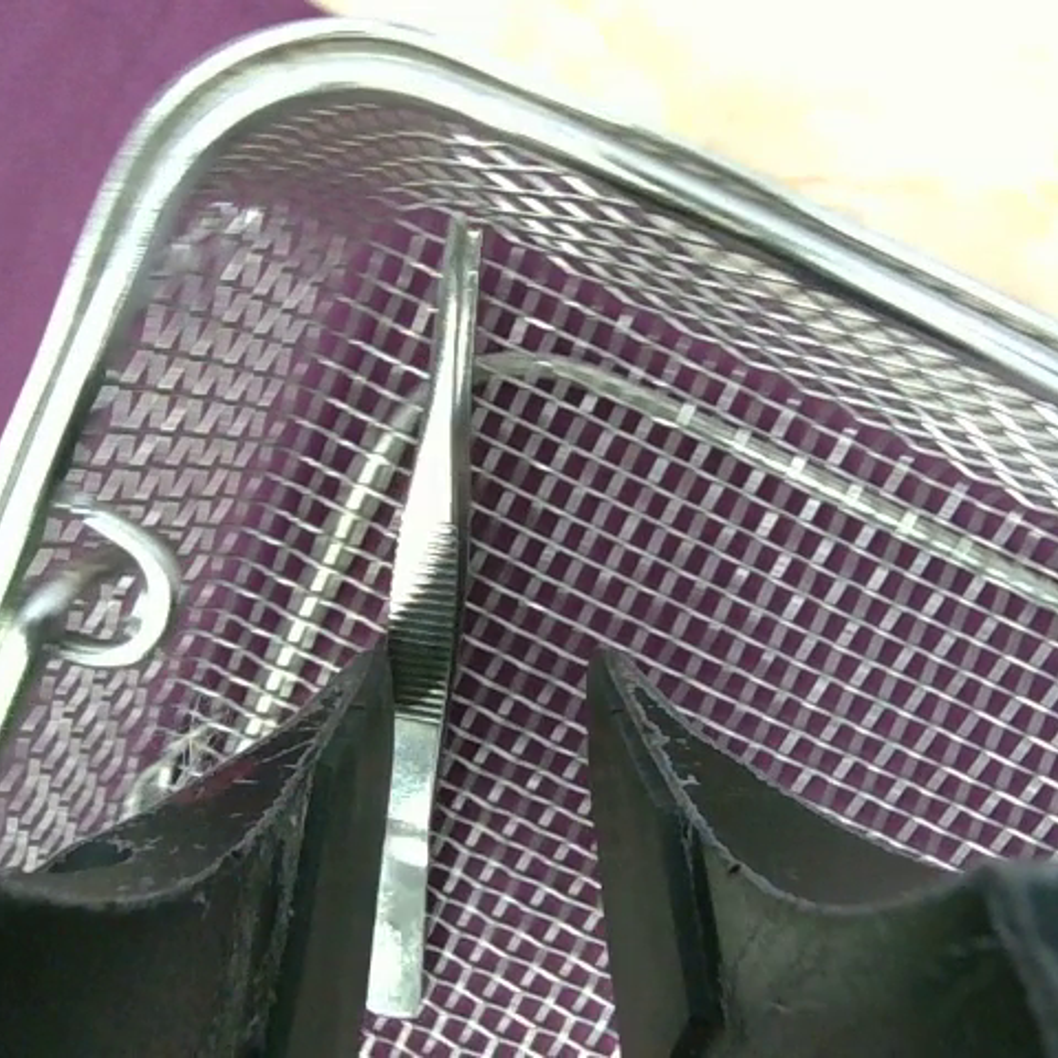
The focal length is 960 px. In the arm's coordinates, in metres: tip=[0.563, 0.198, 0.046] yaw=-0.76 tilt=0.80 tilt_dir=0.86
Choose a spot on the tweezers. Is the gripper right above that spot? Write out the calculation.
Tweezers: at (435, 523)
Where the gripper would land: (496, 650)
Gap right in the image ≈ -0.010 m
Gap up in the image ≈ 0.022 m
Image right, in the arm's axes = (cos(yaw), sin(yaw)) = (cos(-0.76), sin(-0.76)) = (0.725, -0.689)
Image up, in the arm's axes = (-sin(yaw), cos(yaw)) = (0.689, 0.725)
Move = gap right × image right + gap up × image up = -0.010 × (0.725, -0.689) + 0.022 × (0.689, 0.725) = (0.008, 0.023) m
Target = tip + move = (0.563, 0.198) + (0.008, 0.023) = (0.571, 0.221) m
Distance to move = √(0.008² + 0.023²) = 0.024 m
Lined up (within 0.02 m)? 0.024 ≥ 0.02, so no
